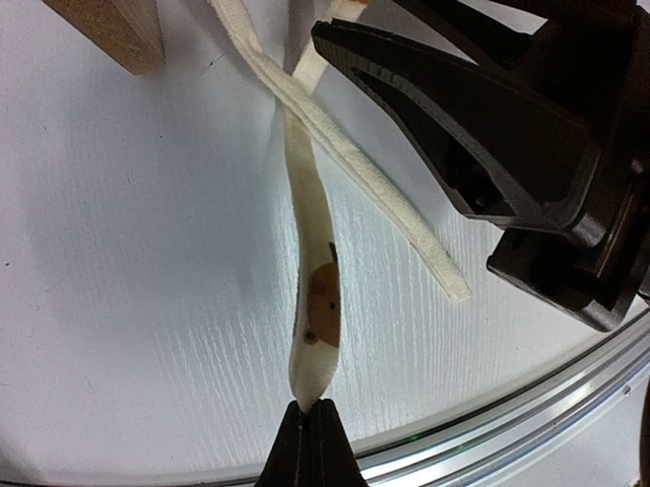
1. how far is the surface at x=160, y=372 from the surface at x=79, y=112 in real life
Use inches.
About 4.8 inches.
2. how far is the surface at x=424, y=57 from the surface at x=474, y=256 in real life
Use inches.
About 4.8 inches.
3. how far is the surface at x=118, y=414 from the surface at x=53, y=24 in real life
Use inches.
About 7.5 inches.
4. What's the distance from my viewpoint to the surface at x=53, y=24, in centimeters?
About 10.1 centimeters.
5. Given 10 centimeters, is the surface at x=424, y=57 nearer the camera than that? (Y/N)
Y.
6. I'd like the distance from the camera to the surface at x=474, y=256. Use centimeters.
About 16.5 centimeters.
